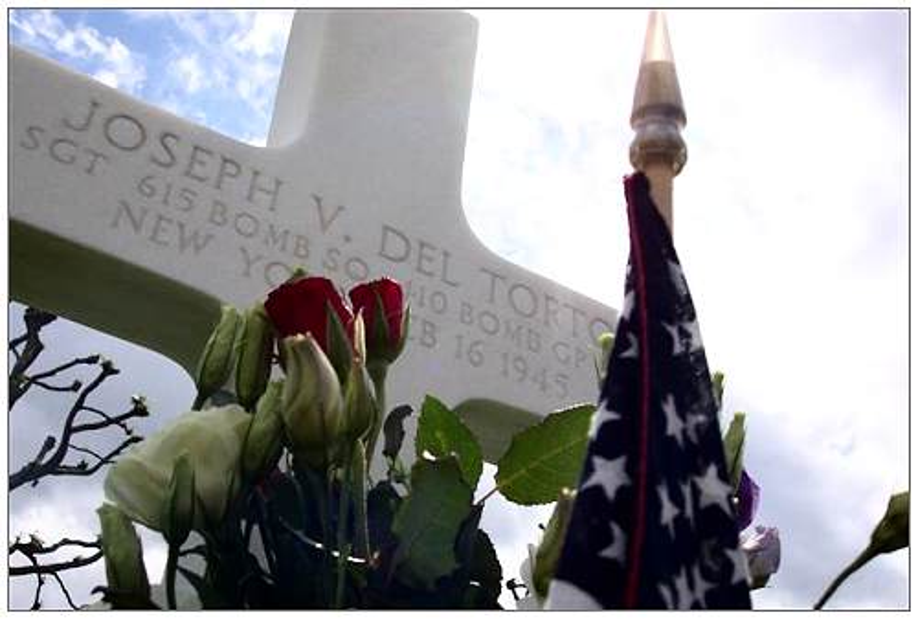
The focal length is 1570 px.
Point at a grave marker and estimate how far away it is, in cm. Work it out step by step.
Location: (285, 210)
Edges: (10, 149), (610, 309)
Size in pixels = sqrt((610 - 10)**2 + (309 - 149)**2) = 621 px
Physical size ~ 55.3 cm
Distance from the camera = focal length * physical size / size in pixels = 1570 * 55.3 / 621 = 139.8 cm
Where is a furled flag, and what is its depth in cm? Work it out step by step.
Location: (654, 452)
Edges: (647, 180), (650, 607)
Size in pixels = sqrt((650 - 647)**2 + (607 - 180)**2) = 427 px
Physical size ~ 16.3 cm
Distance from the camera = focal length * physical size / size in pixels = 1570 * 16.3 / 427 = 59.9 cm
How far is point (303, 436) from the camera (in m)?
0.628
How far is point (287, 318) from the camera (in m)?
0.657
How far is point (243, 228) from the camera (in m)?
1.333
